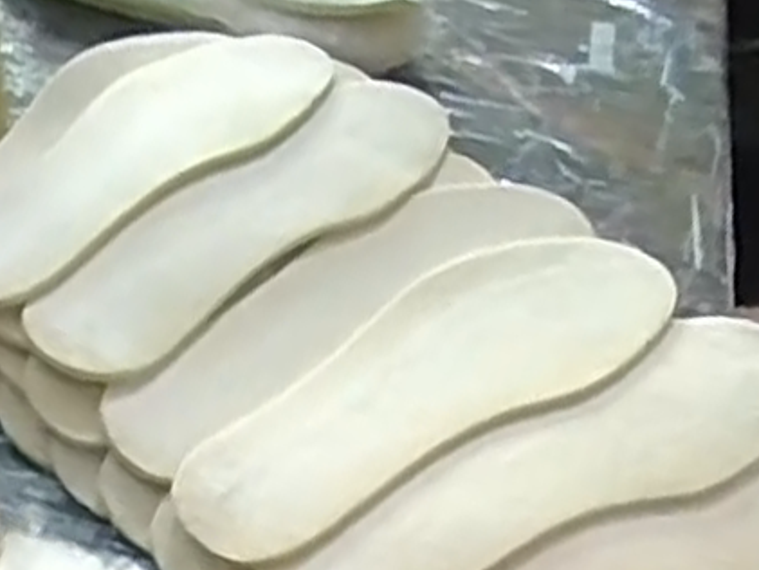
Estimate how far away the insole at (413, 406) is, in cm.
53.3
